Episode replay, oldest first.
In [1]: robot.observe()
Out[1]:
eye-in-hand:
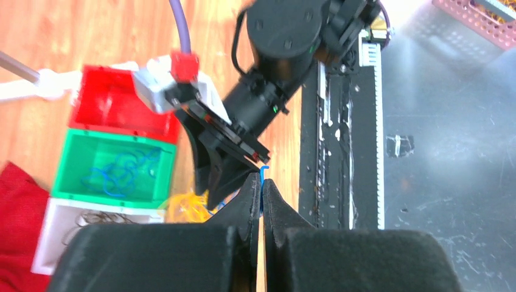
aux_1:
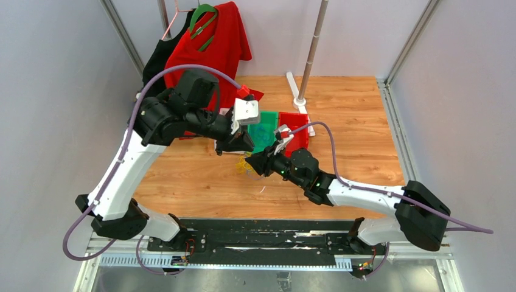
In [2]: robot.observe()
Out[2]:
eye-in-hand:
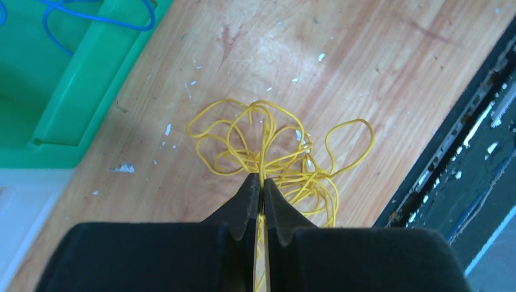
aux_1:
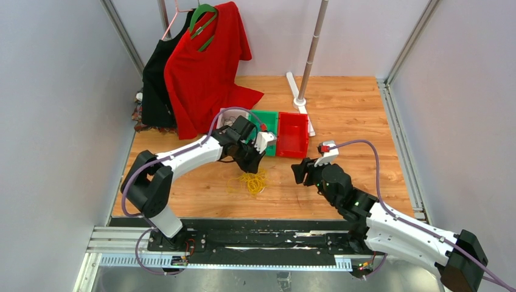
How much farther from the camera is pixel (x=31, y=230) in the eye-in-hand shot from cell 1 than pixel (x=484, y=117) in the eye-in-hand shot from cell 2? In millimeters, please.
212 millimeters
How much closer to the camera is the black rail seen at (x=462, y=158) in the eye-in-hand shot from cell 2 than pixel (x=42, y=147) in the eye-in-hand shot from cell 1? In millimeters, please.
266 millimeters
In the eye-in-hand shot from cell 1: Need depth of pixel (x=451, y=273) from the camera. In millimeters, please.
32 millimeters
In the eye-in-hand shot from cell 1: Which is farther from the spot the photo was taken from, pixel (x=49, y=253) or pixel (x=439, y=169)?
pixel (x=439, y=169)
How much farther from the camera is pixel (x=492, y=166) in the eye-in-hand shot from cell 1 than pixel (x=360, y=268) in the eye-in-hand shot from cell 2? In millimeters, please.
491 millimeters
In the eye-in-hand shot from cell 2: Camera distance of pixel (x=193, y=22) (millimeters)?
172 millimeters
